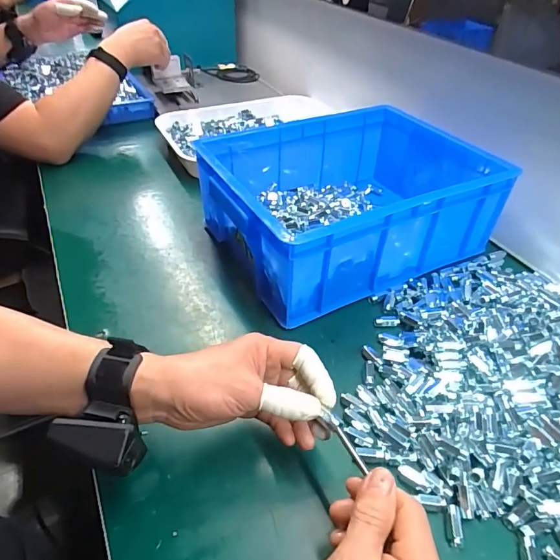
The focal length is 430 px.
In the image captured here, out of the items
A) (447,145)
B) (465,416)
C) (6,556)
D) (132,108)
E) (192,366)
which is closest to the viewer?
(192,366)

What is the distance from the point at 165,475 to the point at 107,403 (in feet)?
0.286

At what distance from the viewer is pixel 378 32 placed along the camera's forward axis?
0.695 meters

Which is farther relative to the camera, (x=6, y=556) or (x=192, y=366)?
(x=6, y=556)

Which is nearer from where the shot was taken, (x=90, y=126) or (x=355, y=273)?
(x=355, y=273)

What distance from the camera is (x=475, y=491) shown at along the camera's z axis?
0.344 meters

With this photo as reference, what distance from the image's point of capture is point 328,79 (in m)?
0.892

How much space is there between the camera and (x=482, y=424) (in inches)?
14.72

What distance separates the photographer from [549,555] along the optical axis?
31.7cm

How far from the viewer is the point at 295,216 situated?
0.544 metres

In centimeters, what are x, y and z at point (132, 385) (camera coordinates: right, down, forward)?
(-10.9, 7.8, 31.7)

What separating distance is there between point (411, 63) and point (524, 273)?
36.4 cm

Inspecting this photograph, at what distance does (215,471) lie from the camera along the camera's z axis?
367 mm

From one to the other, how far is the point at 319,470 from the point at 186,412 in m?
0.133

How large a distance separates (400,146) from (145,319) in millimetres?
475

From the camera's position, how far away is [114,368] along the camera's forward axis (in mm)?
320

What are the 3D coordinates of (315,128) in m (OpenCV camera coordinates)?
(0.053, -0.223, 0.629)

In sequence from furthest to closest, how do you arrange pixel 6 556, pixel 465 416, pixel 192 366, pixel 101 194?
pixel 101 194 > pixel 6 556 > pixel 465 416 > pixel 192 366

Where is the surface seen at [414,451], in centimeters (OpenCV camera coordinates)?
(11.6, 14.8, 36.8)

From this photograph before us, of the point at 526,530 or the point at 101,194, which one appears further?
the point at 101,194

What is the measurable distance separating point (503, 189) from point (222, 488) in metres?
0.465

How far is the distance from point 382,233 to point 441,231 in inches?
4.28

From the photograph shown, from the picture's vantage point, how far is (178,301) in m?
0.517
